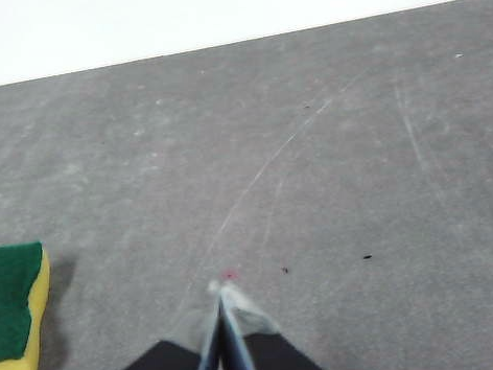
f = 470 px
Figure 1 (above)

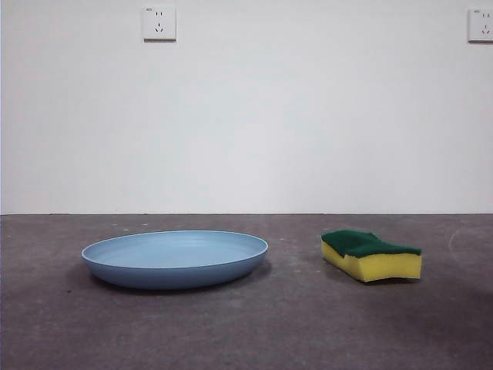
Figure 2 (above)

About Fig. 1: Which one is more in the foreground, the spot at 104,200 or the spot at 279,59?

the spot at 104,200

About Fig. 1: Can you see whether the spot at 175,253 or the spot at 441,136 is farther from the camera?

the spot at 441,136

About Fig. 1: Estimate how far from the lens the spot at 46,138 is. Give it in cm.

54.1 centimeters

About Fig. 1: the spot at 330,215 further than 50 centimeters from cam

no

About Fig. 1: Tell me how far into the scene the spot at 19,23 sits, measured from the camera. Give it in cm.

71.0 centimeters

